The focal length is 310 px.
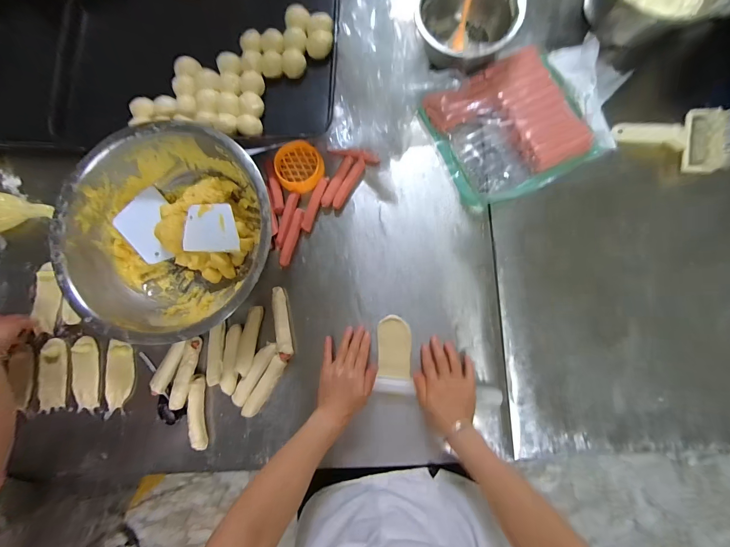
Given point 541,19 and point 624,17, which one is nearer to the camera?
point 624,17

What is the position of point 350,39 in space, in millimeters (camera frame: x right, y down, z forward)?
(-26, -416, 556)

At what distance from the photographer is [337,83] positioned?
2.024 feet

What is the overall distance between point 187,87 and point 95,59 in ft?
0.741

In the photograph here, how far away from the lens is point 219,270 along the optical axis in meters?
0.607

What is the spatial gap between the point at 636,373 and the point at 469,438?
1.145 feet

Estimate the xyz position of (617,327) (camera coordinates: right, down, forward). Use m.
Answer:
(0.467, 0.101, 0.578)

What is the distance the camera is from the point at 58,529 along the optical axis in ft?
1.927

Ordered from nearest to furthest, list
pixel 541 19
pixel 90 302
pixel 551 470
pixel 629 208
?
1. pixel 90 302
2. pixel 629 208
3. pixel 541 19
4. pixel 551 470

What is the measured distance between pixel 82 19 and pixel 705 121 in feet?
4.135

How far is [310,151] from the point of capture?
0.644 m

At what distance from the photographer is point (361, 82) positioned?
57.2 centimetres

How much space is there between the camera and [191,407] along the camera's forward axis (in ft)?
1.882

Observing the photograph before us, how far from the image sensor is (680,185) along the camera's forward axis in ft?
2.010

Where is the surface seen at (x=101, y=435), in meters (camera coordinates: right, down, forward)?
(-0.495, 0.304, 0.587)

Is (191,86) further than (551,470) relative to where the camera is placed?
No

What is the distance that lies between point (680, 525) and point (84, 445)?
1.939m

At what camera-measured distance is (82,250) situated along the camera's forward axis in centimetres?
57.1

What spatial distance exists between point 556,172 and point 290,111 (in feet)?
1.837

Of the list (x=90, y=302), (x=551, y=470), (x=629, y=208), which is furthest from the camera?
(x=551, y=470)

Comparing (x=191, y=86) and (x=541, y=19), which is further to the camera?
(x=541, y=19)

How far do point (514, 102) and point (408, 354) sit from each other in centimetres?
52.2

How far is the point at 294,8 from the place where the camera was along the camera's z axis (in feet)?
2.007
